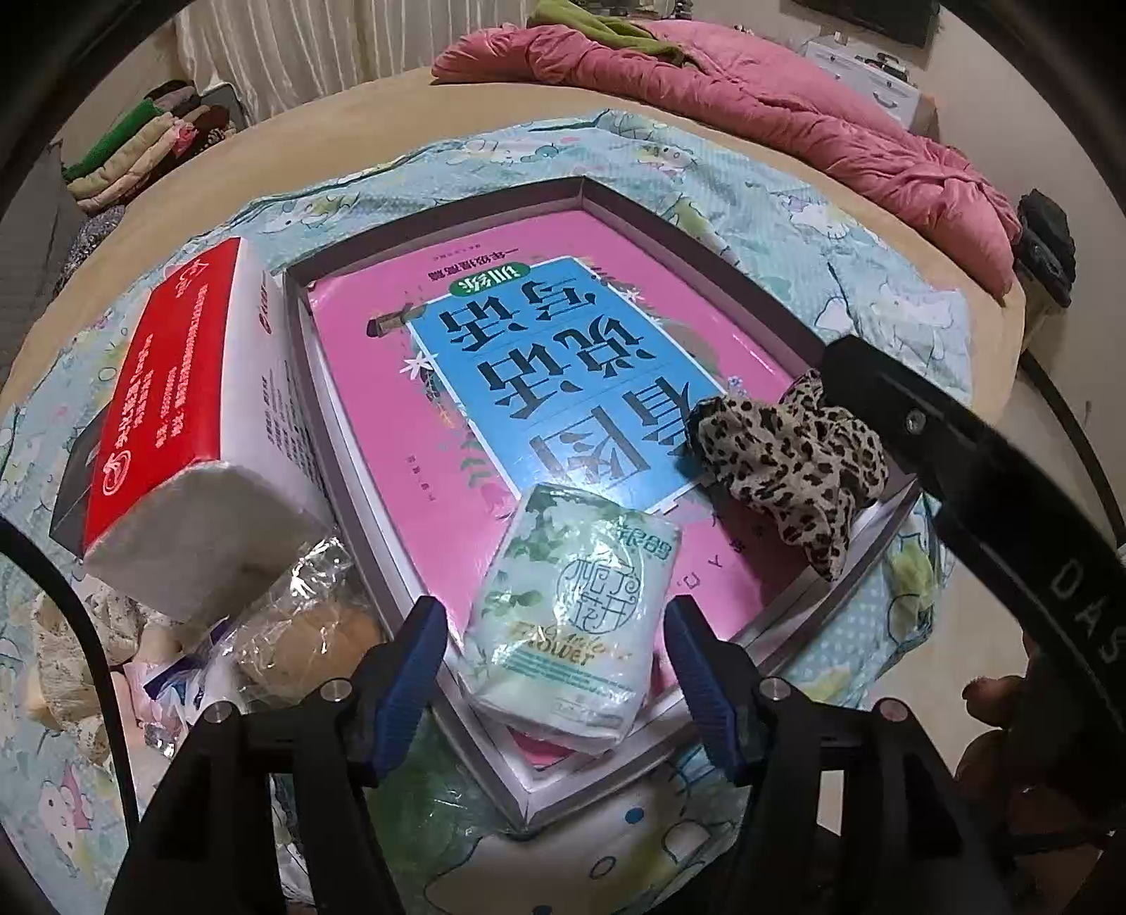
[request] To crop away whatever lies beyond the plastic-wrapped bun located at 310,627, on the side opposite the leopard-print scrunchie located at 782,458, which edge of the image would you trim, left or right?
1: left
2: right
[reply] 1
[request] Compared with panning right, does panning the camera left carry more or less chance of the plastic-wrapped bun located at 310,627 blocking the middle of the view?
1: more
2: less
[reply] 1
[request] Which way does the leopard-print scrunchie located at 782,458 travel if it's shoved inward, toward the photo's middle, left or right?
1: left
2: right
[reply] 1
